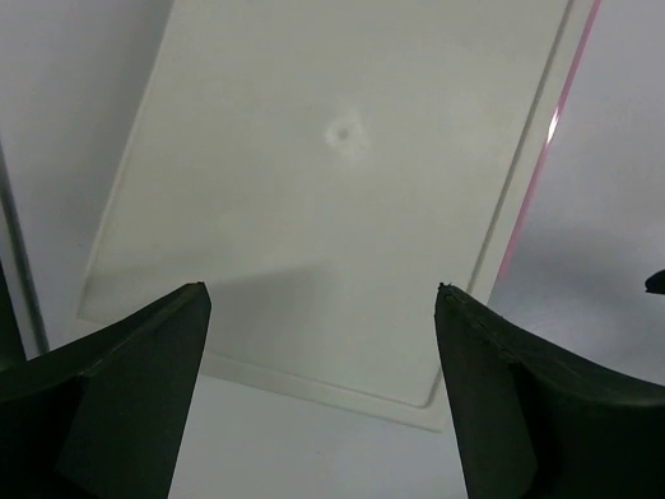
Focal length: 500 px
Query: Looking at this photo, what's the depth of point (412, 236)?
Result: approx. 9 in
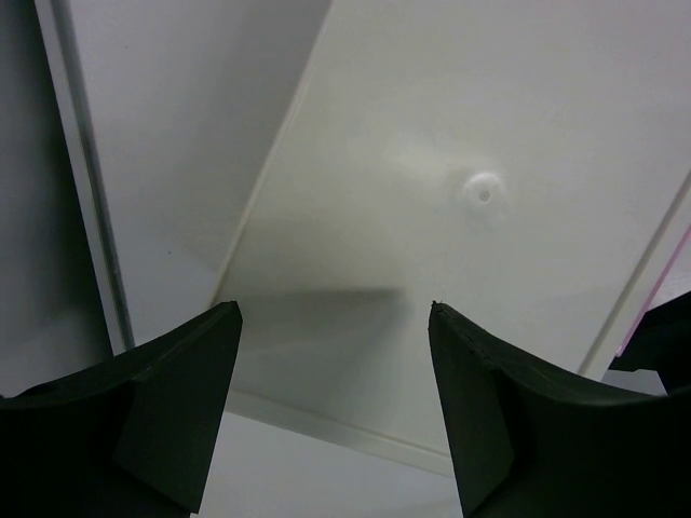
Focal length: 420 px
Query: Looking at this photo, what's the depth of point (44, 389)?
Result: approx. 3 in
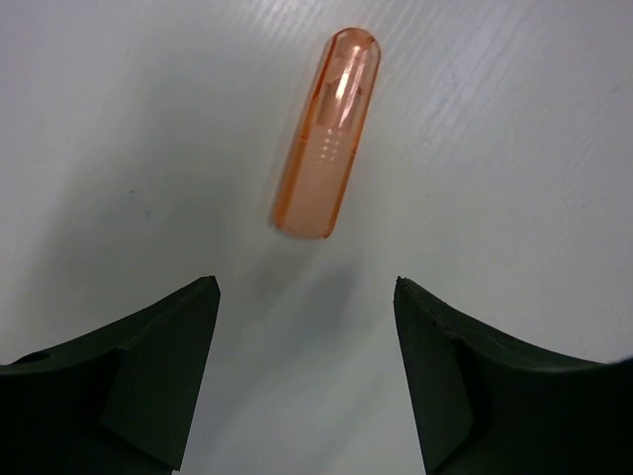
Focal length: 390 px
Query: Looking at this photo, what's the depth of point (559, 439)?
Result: approx. 2 in
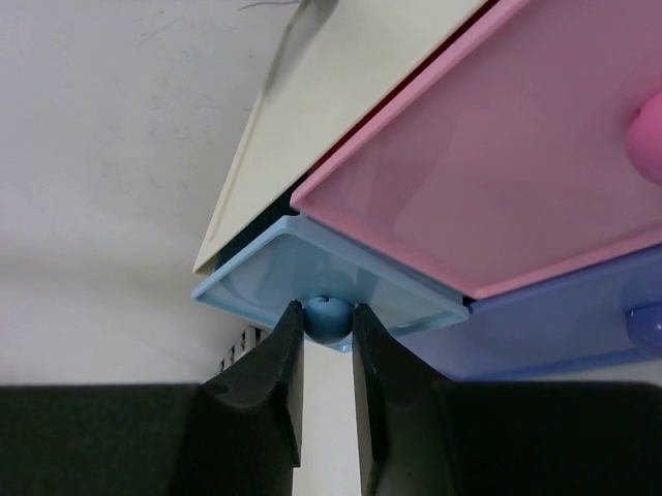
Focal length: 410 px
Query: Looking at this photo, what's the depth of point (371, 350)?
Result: approx. 4 in
